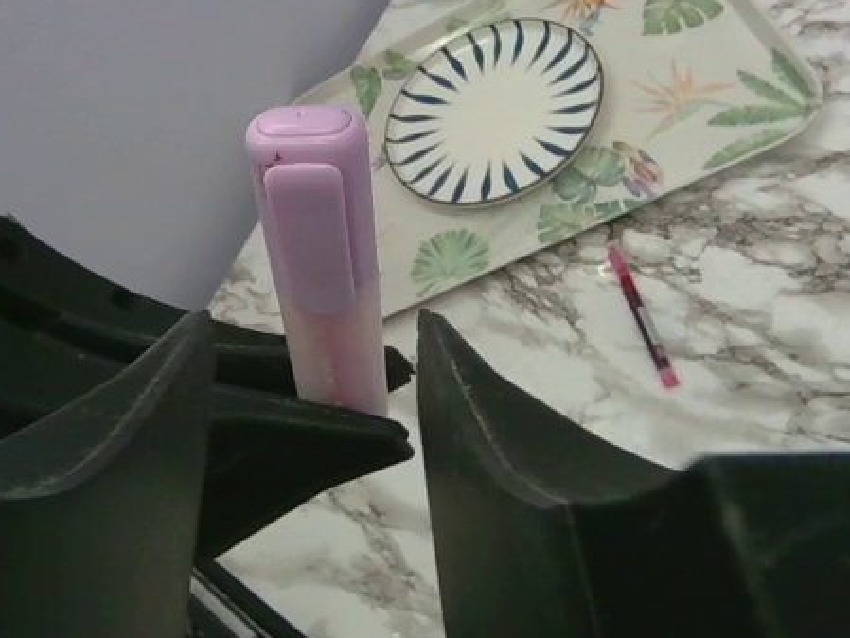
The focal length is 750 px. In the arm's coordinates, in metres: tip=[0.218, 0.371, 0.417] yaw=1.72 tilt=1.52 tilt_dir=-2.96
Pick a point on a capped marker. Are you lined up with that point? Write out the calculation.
Capped marker: at (320, 260)
Going straight down, the gripper lands at: (675, 622)
Gap right in the image ≈ 0.003 m
Gap up in the image ≈ 0.016 m
Image right, in the arm's axes = (cos(yaw), sin(yaw)) = (cos(1.72), sin(1.72)) = (-0.149, 0.989)
Image up, in the arm's axes = (-sin(yaw), cos(yaw)) = (-0.989, -0.149)
Move = gap right × image right + gap up × image up = 0.003 × (-0.149, 0.989) + 0.016 × (-0.989, -0.149) = (-0.016, 0.001) m
Goal = tip + move = (0.218, 0.371) + (-0.016, 0.001) = (0.202, 0.372) m
Length of the move = √((-0.016)² + 0.001²) = 0.016 m
Lined up (within 0.02 m)? 0.016 < 0.02, so yes
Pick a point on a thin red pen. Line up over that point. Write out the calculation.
Thin red pen: at (642, 313)
Going straight down, the gripper lands at: (675, 622)
Gap right in the image ≈ 0.029 m, ignoring height (the point only appears left of the landing spot because of the viewpoint)
Gap up in the image ≈ 0.194 m
Image right, in the arm's axes = (cos(yaw), sin(yaw)) = (cos(1.72), sin(1.72)) = (-0.149, 0.989)
Image up, in the arm's axes = (-sin(yaw), cos(yaw)) = (-0.989, -0.149)
Move = gap right × image right + gap up × image up = 0.029 × (-0.149, 0.989) + 0.194 × (-0.989, -0.149) = (-0.196, 0.000) m
Goal = tip + move = (0.218, 0.371) + (-0.196, 0.000) = (0.022, 0.371) m
Length of the move = √((-0.196)² + 0.000²) = 0.196 m
Lined up already (within 0.02 m)? 0.196 ≥ 0.02, so no
